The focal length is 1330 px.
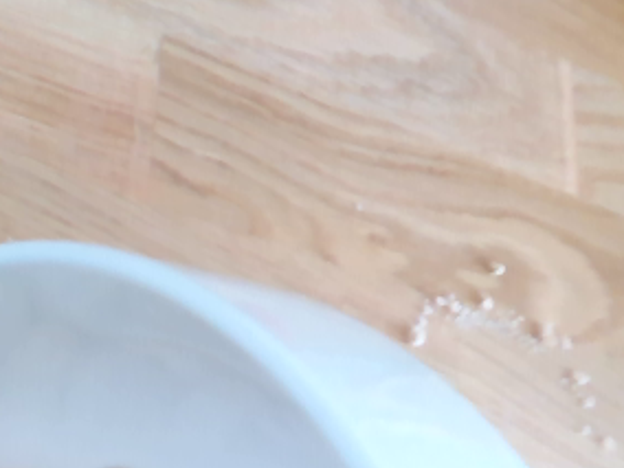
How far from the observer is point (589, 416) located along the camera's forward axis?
1.268 ft

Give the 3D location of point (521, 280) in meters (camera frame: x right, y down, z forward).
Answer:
(0.061, 0.013, 0.390)

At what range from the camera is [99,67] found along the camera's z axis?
1.070ft

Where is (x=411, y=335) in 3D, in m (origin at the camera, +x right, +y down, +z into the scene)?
(0.027, 0.027, 0.356)

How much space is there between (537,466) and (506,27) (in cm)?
14.2

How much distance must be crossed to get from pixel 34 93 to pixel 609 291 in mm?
192

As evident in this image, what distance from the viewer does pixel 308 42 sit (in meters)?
0.372

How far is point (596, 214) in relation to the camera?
420 millimetres

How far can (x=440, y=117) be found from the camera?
1.291ft

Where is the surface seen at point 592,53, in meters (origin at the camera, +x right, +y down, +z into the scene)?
(0.093, -0.060, 0.448)

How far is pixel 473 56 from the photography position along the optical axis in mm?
412

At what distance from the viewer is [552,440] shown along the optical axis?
374 mm

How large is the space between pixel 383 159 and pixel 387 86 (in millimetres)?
24

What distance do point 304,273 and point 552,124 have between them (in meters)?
0.120

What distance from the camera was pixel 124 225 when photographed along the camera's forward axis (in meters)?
0.314

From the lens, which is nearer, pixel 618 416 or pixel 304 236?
pixel 304 236

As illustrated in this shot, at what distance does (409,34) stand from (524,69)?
0.046m

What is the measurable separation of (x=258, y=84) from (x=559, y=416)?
12.6cm

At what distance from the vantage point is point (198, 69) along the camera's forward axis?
34.5cm
